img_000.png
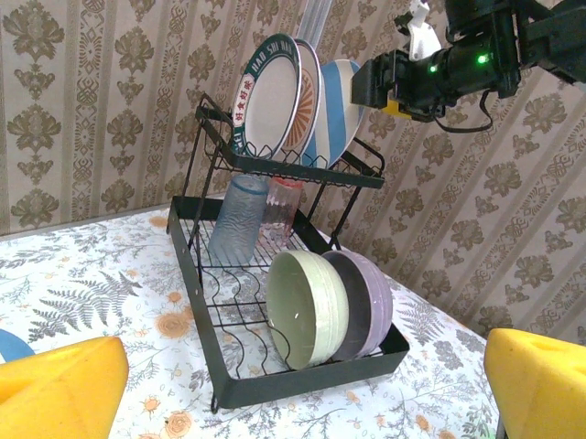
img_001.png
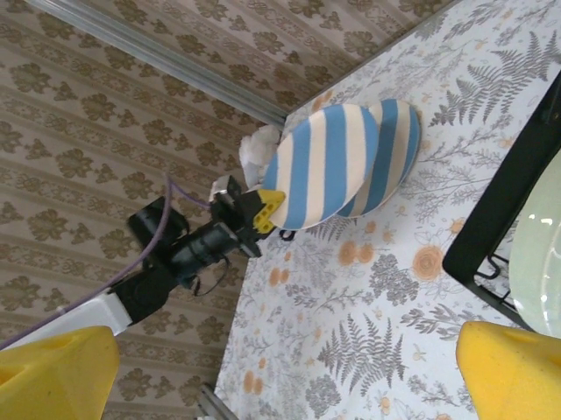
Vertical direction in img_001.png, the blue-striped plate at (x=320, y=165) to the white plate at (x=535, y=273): down.
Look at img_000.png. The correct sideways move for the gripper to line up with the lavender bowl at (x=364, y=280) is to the right.
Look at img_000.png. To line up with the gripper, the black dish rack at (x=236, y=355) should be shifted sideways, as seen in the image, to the right.
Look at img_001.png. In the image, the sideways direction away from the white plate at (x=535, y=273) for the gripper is left.
